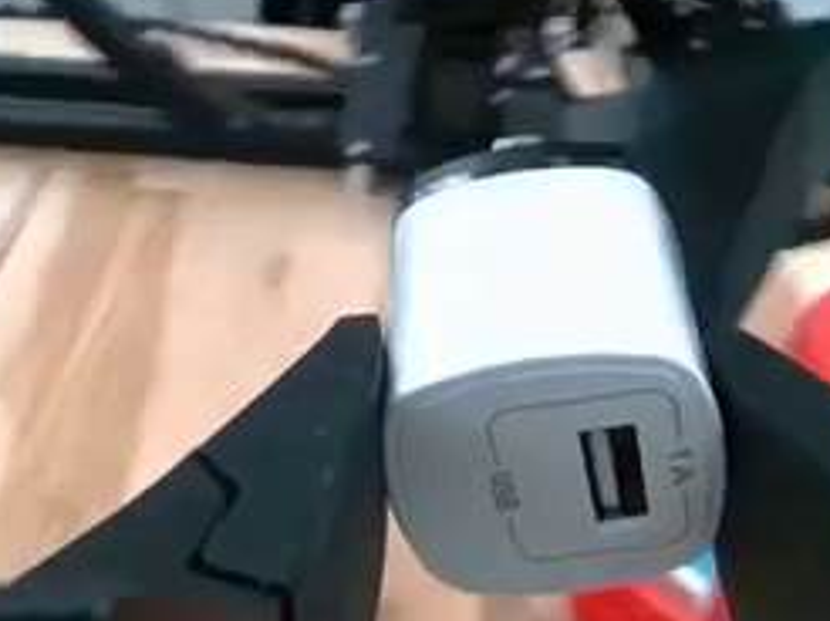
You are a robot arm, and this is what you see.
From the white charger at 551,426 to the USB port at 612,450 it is 0.5 cm.
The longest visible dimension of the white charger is 3.8 cm.
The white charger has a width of 2.5 cm.
